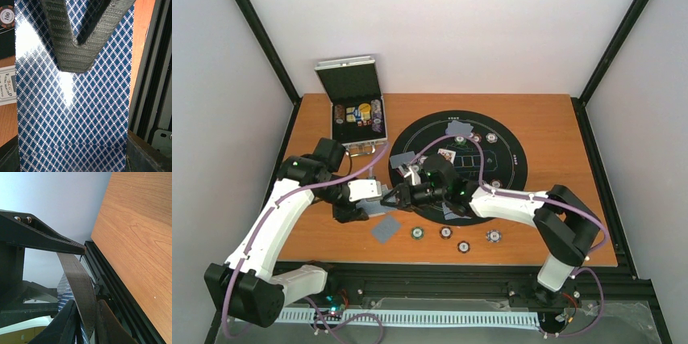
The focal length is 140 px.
> From pixel (144, 86), how far is the red-striped chip at (5, 15)? Spell it out.
twenty-nine centimetres
> What depth would a depth sensor at the camera report for the red-striped chip at (5, 15)? Spell it out.
twenty-four centimetres
> how much deeper in the frame is the white label card at (3, 86) than the playing card at (69, 118)
Spell it out.
sixteen centimetres
> Is pixel (38, 134) or is pixel (140, 59) the farther one from the camera?
pixel (140, 59)
